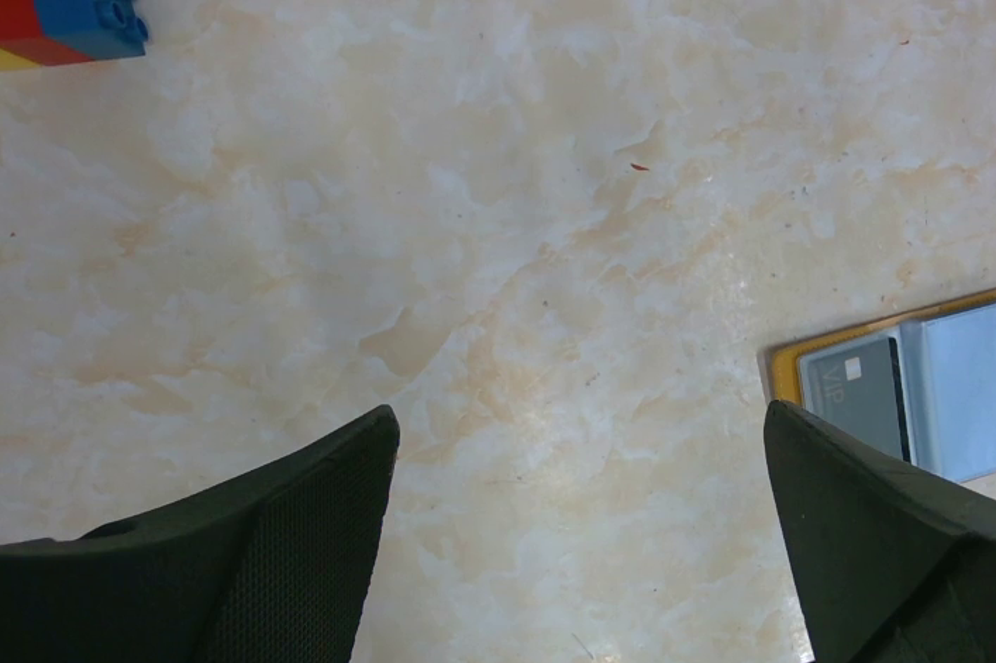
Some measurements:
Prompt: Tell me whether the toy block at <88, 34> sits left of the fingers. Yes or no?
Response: Yes

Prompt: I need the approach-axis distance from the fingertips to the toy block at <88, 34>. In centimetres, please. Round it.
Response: 15 centimetres

